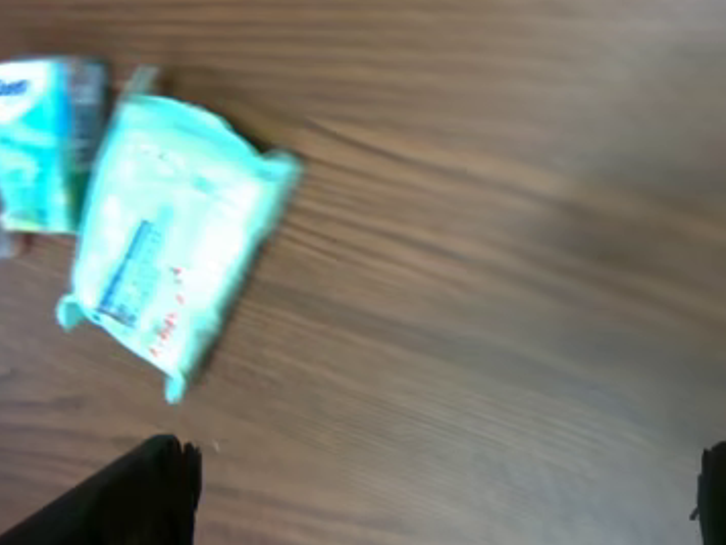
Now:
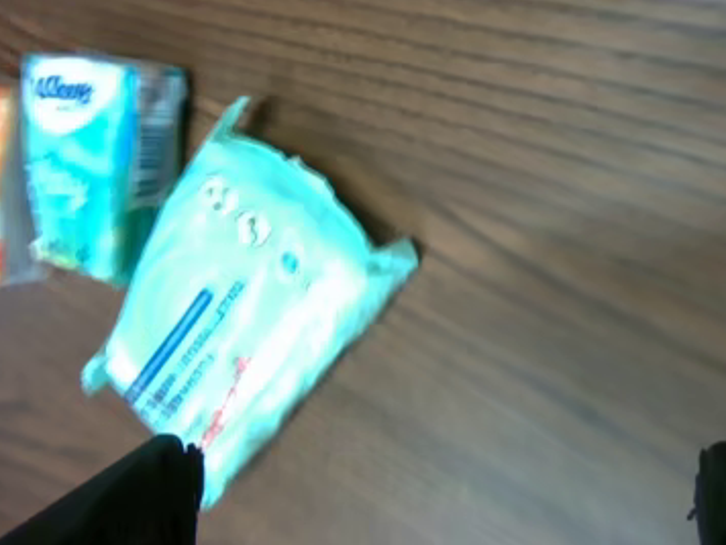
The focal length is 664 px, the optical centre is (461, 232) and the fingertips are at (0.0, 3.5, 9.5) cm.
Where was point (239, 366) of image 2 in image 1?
[179, 275]
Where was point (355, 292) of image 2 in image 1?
[255, 198]
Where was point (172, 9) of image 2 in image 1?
[82, 15]
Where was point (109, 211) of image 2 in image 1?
[57, 175]
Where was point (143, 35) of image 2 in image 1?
[63, 41]
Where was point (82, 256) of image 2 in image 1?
[42, 215]
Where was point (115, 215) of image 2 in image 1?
[62, 177]
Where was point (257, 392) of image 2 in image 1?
[196, 293]
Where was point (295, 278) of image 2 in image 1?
[208, 196]
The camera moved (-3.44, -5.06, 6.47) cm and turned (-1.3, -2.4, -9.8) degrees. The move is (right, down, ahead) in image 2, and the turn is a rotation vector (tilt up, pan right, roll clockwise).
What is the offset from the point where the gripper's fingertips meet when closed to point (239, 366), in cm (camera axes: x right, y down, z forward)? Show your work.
Same point in image 1: (179, 275)
Lens distortion: small
With the camera's turn undone = (179, 275) rotated by (1.3, 2.4, 9.8) degrees = (209, 214)
Parallax in y = 214 - 366 = -152 px
Pixels from centre = 214 - 232 = -18 px
Depth = (focal length * move down - pixels from centre * move ahead) / parallax = (664 * (-5.06) - (-18) * 6.47) / (-152) = (-3359.84 - (-116.46)) / (-152) = -3243.38 / (-152) = 21.3 cm
Right of the camera = (x - centre x) * depth / focal length = (239 - 461) * 21.3 / 664 = -7.1 cm
Down from the camera = (y - centre y) * depth / focal length = (366 - 232) * 21.3 / 664 = 4.3 cm
From the fingertips = (right, down, depth) - fingertips = (-7.1, 4.3, 21.3) - (0.0, 3.5, 9.5) = (-7.1, 0.8, 11.8) cm
Would the fingertips close on that exact spot? no
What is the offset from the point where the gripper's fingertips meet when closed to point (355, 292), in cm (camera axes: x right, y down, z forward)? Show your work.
Same point in image 1: (255, 198)
Lens distortion: small
With the camera's turn undone = (255, 198) rotated by (1.3, 2.4, 9.8) degrees = (295, 152)
Parallax in y = 152 - 292 = -140 px
Pixels from centre = 152 - 232 = -80 px
Depth = (focal length * move down - pixels from centre * move ahead) / parallax = (664 * (-5.06) - (-80) * 6.47) / (-140) = (-3359.84 - (-517.6)) / (-140) = -2842.24 / (-140) = 20.3 cm
Right of the camera = (x - centre x) * depth / focal length = (355 - 461) * 20.3 / 664 = -3.2 cm
Down from the camera = (y - centre y) * depth / focal length = (292 - 232) * 20.3 / 664 = 1.8 cm
From the fingertips = (right, down, depth) - fingertips = (-3.2, 1.8, 20.3) - (0.0, 3.5, 9.5) = (-3.2, -1.7, 10.8) cm
Would the fingertips close on that exact spot? no
